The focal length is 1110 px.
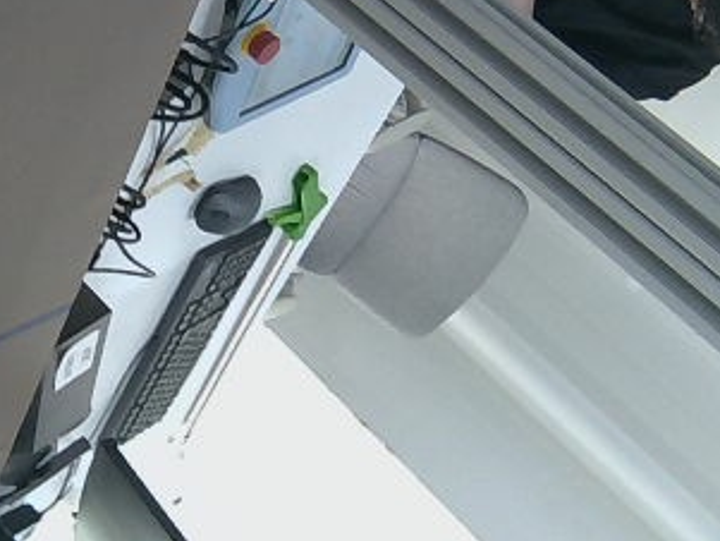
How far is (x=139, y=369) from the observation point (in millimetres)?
1455

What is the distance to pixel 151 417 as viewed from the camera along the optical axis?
5.348 feet

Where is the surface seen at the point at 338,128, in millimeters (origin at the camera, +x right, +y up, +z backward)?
(-27, 176, -1388)

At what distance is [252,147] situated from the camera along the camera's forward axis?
1.22 metres

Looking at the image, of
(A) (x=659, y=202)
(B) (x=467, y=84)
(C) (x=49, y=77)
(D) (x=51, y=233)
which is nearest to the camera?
(A) (x=659, y=202)

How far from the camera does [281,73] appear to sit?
105.9 centimetres

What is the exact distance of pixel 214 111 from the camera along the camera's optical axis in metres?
1.01

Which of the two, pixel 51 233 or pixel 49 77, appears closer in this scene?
pixel 49 77

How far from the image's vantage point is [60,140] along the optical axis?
0.69m

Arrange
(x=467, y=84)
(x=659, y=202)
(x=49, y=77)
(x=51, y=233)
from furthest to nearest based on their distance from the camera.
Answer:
(x=51, y=233)
(x=49, y=77)
(x=467, y=84)
(x=659, y=202)

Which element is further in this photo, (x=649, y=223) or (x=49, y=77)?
(x=49, y=77)

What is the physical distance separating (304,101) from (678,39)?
2.101ft

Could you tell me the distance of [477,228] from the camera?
2219mm

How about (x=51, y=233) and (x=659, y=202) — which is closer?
(x=659, y=202)

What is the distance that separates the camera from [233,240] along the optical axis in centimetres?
136.1

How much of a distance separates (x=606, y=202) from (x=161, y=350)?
96.6 cm

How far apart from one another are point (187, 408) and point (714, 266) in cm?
133.2

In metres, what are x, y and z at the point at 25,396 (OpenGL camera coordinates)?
(-0.295, -0.111, -0.953)

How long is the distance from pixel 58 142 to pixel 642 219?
1.162ft

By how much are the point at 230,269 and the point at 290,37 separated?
448 millimetres

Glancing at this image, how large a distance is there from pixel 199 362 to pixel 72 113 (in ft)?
3.29

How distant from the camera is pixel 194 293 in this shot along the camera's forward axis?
1.37 meters

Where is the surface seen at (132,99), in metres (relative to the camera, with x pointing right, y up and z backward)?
(-0.149, 0.113, -0.722)
